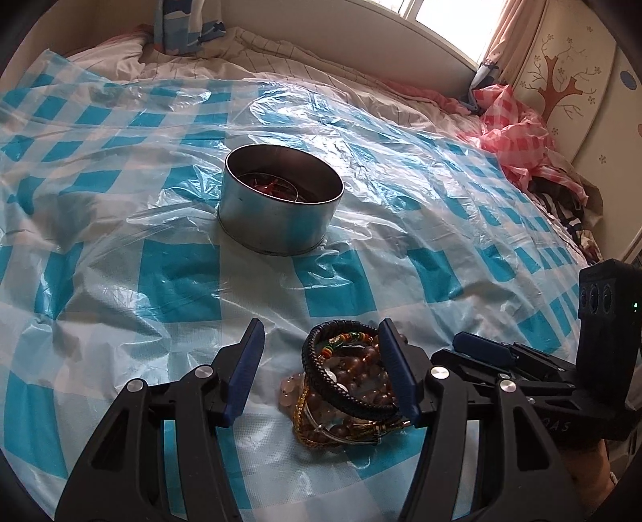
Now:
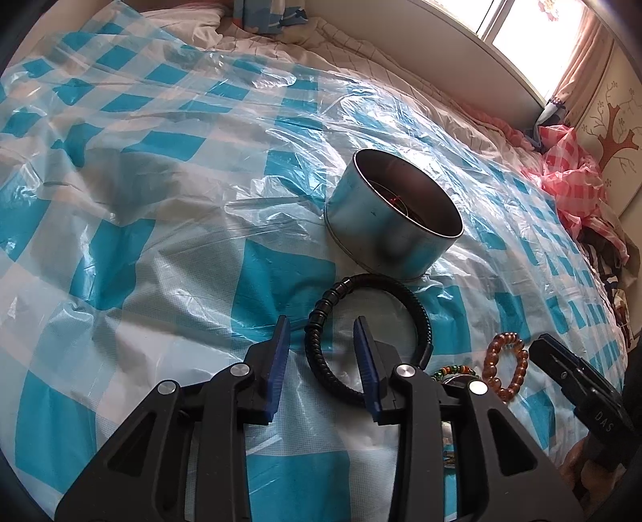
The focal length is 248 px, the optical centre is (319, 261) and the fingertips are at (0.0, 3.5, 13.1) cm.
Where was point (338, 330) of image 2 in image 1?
[225, 300]
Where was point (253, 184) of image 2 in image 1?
[150, 198]
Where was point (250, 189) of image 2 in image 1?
[148, 202]
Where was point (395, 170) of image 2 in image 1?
[280, 157]
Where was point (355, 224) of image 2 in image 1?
[233, 212]
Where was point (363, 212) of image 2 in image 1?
[235, 200]
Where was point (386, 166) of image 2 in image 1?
[272, 156]
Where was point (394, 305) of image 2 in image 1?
[278, 275]
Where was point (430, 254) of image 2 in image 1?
[313, 225]
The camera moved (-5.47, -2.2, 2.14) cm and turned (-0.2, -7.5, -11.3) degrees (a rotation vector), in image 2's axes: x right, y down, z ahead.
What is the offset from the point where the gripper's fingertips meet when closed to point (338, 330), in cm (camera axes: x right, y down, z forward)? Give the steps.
In image 1: (225, 300)
Lens distortion: too large to triangulate
Depth ≈ 12.6 cm
Right of the camera = (x − centre x) × depth / focal length = (338 − 319) × 12.6 / 248 = 1.0 cm
Down from the camera = (y − centre y) × depth / focal length = (330 − 261) × 12.6 / 248 = 3.5 cm
Offset = (right, down, depth) − fingertips = (1.0, 3.5, 12.6) − (0.0, 3.5, 13.1) = (1.0, 0.0, -0.5) cm
Between the fingers? yes
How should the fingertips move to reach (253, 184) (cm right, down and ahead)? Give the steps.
In image 1: (150, 198)
Lens distortion: too large to triangulate
Depth ≈ 14.9 cm
Right of the camera ≈ -4.2 cm
Down from the camera ≈ -4.9 cm
Offset = (right, down, depth) − fingertips = (-4.2, -4.9, 14.9) − (0.0, 3.5, 13.1) = (-4.2, -8.4, 1.8) cm
Between the fingers? no
